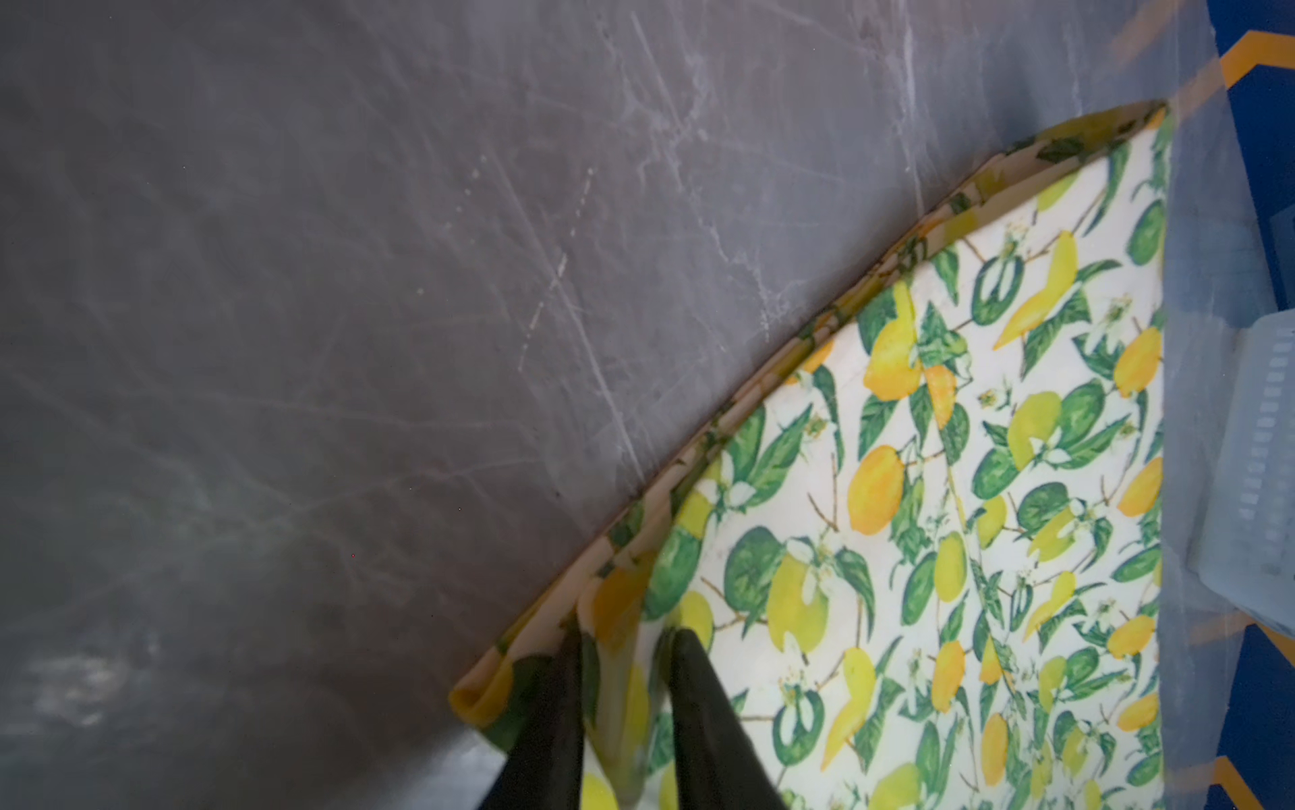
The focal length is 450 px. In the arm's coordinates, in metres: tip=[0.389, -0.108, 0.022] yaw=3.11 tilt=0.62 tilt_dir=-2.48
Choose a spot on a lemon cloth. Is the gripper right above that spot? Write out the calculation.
Lemon cloth: at (897, 535)
Spot straight below the gripper: (628, 659)
Offset right in the picture: about 0.087 m
Offset up in the picture: about 0.011 m
Picture right, in the arm's axes = (cos(yaw), sin(yaw)) = (cos(3.11), sin(3.11)) = (-1.000, 0.032)
Picture up, in the arm's axes = (-sin(yaw), cos(yaw)) = (-0.032, -1.000)
Move = offset right * picture right + offset up * picture up = 0.087 * (-1.000, 0.032) + 0.011 * (-0.032, -1.000) = (-0.087, -0.008) m
Goal = tip + move = (0.389, -0.108) + (-0.087, -0.008) = (0.302, -0.116) m
Distance to move = sqrt((-0.087)^2 + (-0.008)^2) = 0.087 m
Lined up (within 0.02 m)? 0.087 >= 0.02, so no
